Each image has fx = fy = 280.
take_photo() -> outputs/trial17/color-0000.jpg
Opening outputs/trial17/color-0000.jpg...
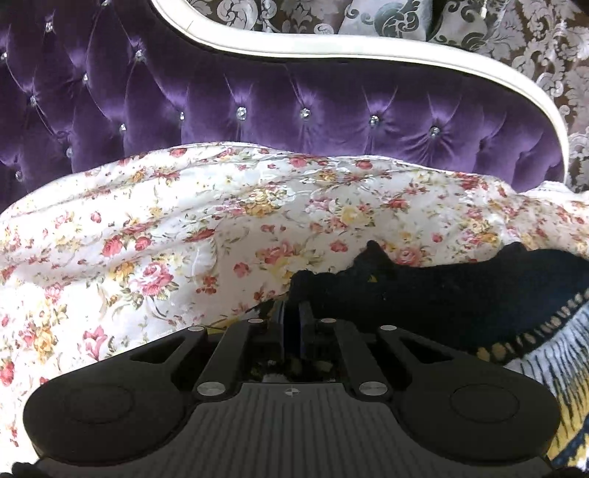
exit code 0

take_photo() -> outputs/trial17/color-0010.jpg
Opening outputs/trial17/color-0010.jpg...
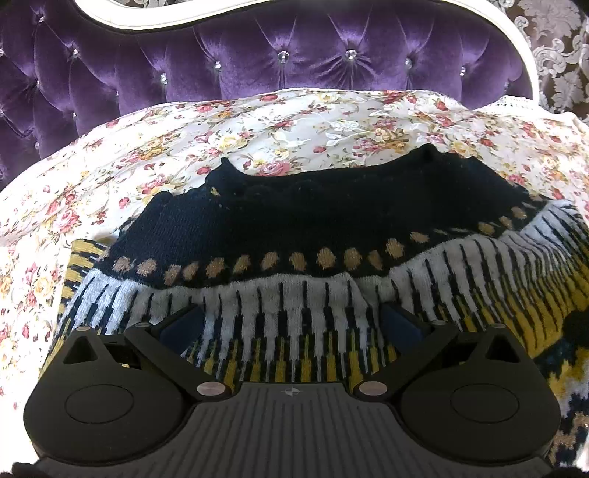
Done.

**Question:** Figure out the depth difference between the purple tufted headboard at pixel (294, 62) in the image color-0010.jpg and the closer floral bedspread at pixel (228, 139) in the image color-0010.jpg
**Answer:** About 6.4 centimeters

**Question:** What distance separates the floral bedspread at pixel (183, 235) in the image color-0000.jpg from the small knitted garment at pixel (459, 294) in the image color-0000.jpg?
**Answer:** About 22.5 centimeters

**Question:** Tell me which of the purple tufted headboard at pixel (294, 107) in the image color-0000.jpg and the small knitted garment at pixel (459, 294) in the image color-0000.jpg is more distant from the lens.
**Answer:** The purple tufted headboard

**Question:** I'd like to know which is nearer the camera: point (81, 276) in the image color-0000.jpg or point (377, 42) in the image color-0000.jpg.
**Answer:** Point (81, 276) in the image color-0000.jpg

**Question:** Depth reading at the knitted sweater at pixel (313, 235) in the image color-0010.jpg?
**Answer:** About 14.9 centimeters

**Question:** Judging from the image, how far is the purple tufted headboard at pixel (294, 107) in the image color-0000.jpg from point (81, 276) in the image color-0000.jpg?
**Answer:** About 32.6 centimeters

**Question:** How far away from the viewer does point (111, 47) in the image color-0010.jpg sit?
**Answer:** About 27.9 centimeters

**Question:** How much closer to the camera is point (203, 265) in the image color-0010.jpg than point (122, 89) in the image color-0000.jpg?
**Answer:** 15.4 centimeters

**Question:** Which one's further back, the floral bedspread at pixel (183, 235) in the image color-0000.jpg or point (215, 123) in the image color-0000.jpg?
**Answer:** Point (215, 123) in the image color-0000.jpg

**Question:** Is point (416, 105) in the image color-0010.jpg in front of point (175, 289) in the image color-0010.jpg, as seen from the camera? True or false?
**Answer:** False

